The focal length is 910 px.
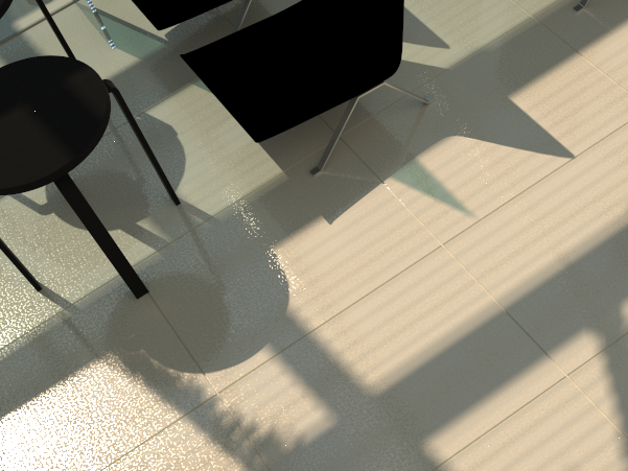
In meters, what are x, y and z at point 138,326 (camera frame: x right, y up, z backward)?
(-0.75, -0.40, -4.00)

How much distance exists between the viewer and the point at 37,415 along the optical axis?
383 cm

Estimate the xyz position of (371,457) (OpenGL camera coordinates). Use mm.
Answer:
(213, -836, -3368)

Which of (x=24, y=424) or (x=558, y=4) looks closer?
(x=24, y=424)

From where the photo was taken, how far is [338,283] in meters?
3.90

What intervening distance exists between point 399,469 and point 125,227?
181 cm

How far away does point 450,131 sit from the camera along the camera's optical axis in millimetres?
4284

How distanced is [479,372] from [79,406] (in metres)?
1.65

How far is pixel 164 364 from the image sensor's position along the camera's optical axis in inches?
151

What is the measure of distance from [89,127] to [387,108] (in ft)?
4.80

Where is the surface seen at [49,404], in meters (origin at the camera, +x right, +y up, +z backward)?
(-1.10, -0.71, -3.85)

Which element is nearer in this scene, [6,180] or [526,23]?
[6,180]

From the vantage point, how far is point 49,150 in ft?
11.8

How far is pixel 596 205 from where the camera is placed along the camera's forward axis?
3.85 m

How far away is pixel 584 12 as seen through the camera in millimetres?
4555

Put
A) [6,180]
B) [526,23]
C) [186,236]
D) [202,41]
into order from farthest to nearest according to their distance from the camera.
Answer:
1. [202,41]
2. [526,23]
3. [186,236]
4. [6,180]

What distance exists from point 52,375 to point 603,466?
2309 millimetres

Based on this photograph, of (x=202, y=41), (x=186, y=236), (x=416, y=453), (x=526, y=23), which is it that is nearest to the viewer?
(x=416, y=453)

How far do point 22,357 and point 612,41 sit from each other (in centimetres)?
304

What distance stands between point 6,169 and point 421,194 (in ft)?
5.53

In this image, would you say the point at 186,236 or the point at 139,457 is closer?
the point at 139,457

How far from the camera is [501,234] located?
3.87 m

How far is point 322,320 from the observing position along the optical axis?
12.5 ft
